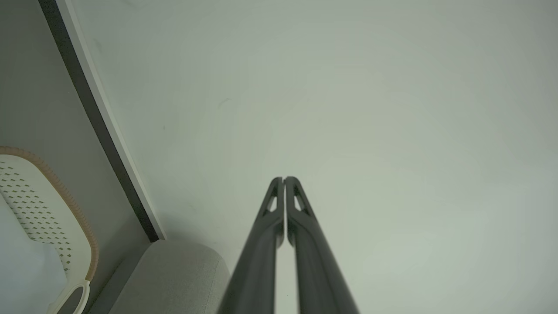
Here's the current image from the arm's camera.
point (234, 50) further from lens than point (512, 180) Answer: No.
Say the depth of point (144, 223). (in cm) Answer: 77.9 cm.
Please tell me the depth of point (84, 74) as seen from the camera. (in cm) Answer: 48.9 cm.
